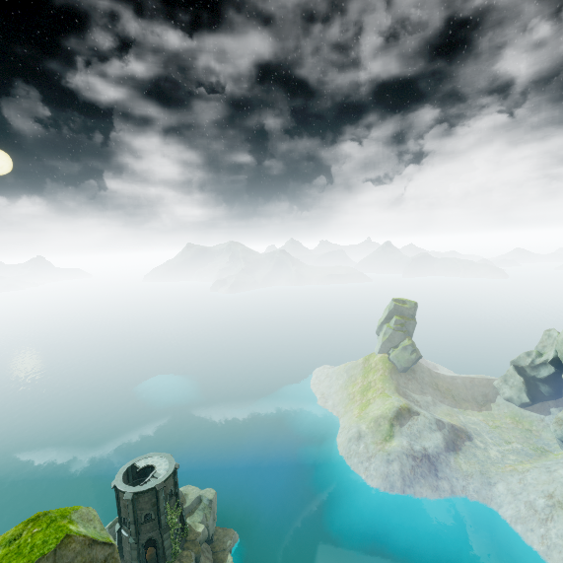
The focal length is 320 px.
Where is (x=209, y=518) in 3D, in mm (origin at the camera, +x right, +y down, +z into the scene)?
(-10242, 33769, 44479)

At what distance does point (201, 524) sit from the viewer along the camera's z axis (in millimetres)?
42567

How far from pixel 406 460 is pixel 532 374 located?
3716 cm

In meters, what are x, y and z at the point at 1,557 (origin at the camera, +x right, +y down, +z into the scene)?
(-4.43, 4.39, 4.92)

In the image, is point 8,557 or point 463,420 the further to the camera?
point 463,420

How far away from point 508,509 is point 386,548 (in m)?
19.0

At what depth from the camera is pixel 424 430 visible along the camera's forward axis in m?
60.0

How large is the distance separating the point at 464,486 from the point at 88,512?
6383 cm

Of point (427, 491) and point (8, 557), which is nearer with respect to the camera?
point (8, 557)

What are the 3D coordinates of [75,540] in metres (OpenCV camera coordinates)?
(-3.57, 4.52, 5.41)

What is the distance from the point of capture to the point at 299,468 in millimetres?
65469

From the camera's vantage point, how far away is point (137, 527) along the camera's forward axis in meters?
35.8

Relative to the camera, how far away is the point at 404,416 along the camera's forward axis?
62.4 metres

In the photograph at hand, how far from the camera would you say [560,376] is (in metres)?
65.3

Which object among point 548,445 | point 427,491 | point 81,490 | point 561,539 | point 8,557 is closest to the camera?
point 8,557

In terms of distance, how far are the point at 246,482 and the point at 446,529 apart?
3864 centimetres

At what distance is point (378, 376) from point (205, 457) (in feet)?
150

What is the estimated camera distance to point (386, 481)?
176 feet

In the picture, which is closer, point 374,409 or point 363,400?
point 374,409

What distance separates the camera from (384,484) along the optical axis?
53.5 metres

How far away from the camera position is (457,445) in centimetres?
5815

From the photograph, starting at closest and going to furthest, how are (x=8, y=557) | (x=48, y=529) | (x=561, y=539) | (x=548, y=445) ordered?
1. (x=8, y=557)
2. (x=48, y=529)
3. (x=561, y=539)
4. (x=548, y=445)

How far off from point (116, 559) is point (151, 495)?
124ft
